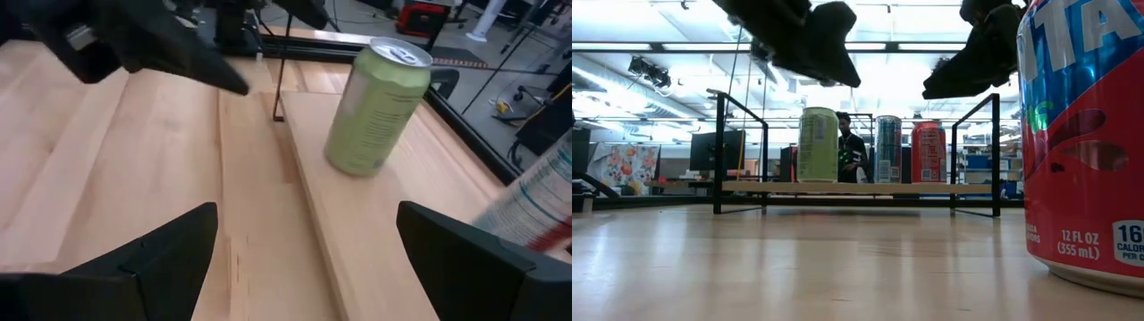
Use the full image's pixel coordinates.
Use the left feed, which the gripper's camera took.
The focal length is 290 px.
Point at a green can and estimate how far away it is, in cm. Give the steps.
Position in the image: (375, 107)
Endpoints: (356, 175), (402, 40)
Span in pixels = √((402 − 356)² + (175 − 40)²) = 143 px
Real span ≈ 12.9 cm
Distance = focal length × real span / span in pixels = 290 × 12.9 / 143 = 26.2 cm
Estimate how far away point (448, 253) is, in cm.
7.8
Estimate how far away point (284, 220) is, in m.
0.302
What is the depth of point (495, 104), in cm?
257.3
